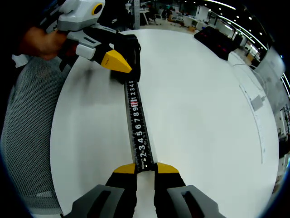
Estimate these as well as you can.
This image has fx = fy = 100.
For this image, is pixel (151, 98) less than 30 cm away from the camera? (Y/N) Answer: Y
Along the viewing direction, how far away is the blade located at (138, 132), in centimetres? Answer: 12.3 cm
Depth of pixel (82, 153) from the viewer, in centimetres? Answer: 12.6 cm
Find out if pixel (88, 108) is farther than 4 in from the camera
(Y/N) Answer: Y
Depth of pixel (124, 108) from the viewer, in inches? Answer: 6.3 in
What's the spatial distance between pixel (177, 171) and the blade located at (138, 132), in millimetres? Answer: 68 mm
